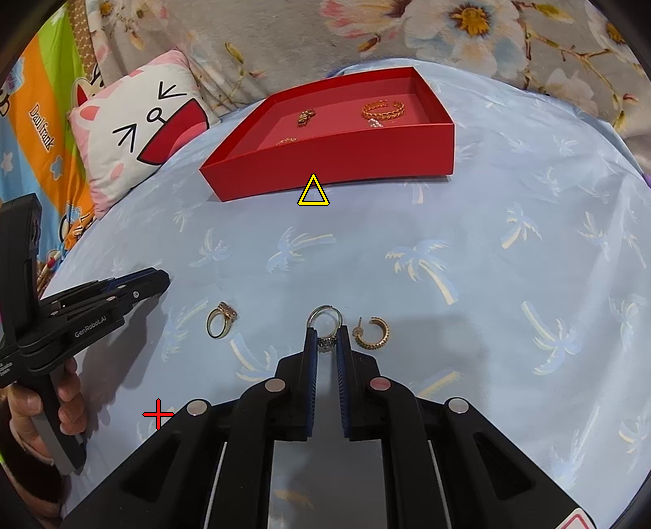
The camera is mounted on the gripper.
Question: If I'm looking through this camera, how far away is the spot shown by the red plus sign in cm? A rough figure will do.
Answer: 12

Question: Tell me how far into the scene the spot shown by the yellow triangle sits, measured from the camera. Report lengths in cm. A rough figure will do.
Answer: 23

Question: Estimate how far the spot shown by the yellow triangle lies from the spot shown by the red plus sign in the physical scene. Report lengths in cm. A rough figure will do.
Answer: 22

